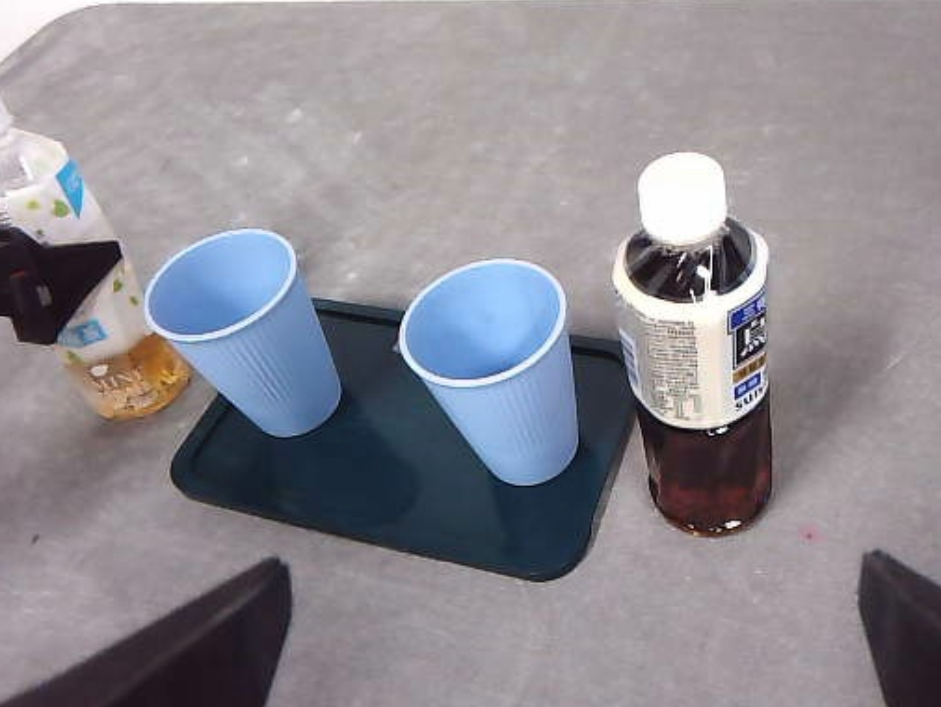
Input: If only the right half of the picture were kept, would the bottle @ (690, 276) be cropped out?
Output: no
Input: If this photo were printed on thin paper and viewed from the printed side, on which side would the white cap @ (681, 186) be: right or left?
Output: right
